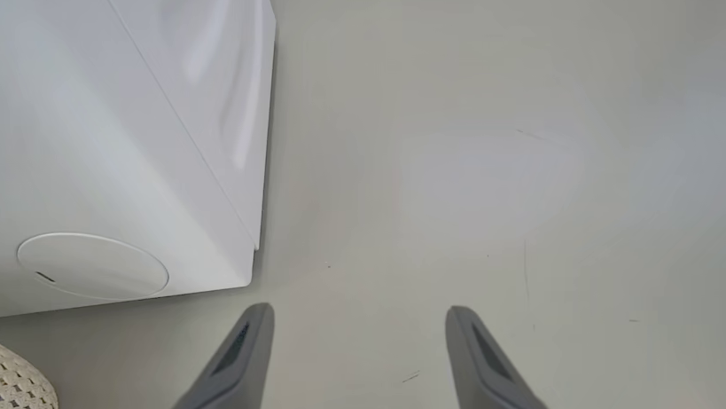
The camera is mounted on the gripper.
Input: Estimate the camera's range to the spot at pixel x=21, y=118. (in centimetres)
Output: 20.6 centimetres.
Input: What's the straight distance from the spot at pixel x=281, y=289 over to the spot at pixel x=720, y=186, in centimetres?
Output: 38.2 centimetres.
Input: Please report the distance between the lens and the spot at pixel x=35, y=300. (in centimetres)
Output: 35.4 centimetres.
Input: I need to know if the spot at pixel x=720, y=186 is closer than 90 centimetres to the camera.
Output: Yes.
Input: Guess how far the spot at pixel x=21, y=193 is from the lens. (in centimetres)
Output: 24.8 centimetres.
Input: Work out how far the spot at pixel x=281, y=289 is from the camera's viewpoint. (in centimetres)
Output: 37.8 centimetres.
